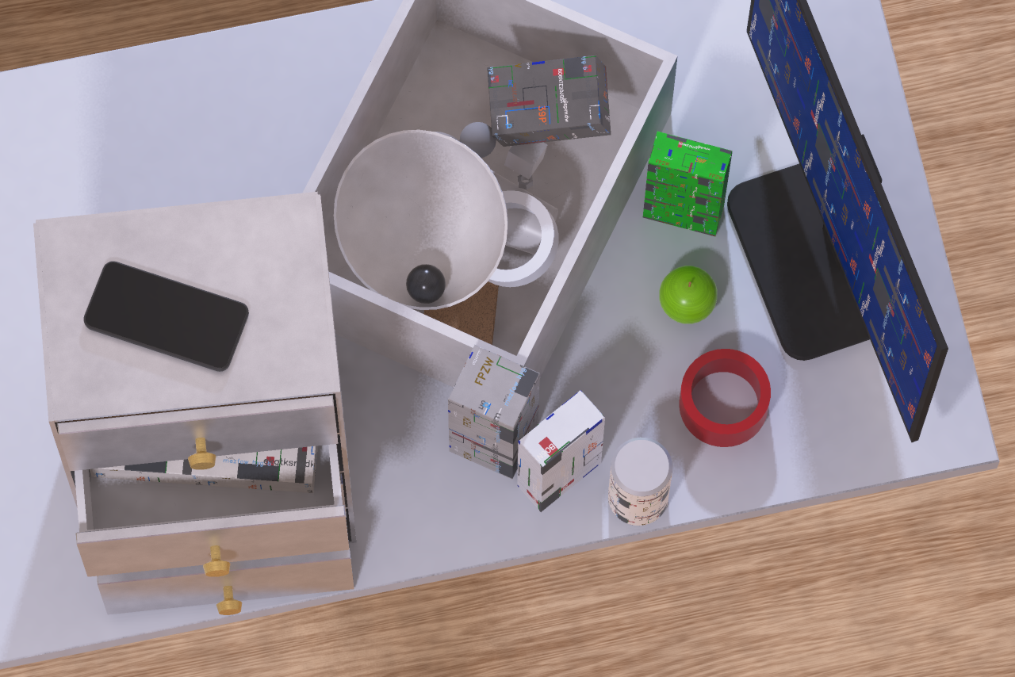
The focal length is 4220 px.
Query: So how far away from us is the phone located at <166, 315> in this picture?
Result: I'd say 4.1 metres.
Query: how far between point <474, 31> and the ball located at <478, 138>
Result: Around 0.2 metres.
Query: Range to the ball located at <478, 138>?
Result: Close to 4.6 metres.
